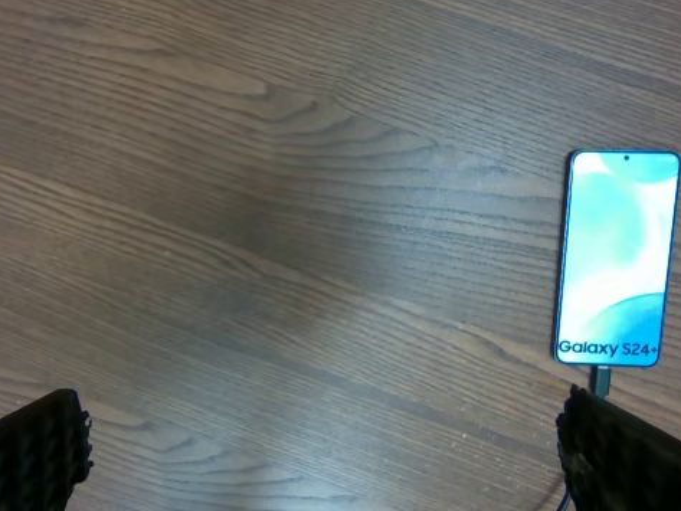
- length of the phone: 0.156 m
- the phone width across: 0.075 m
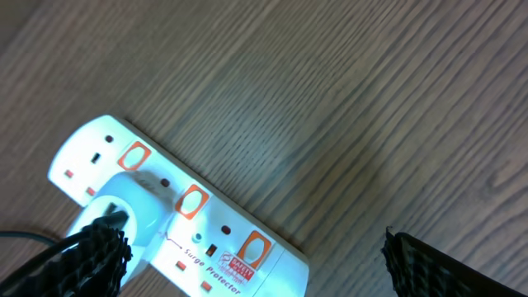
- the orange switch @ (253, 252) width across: 0.016 m
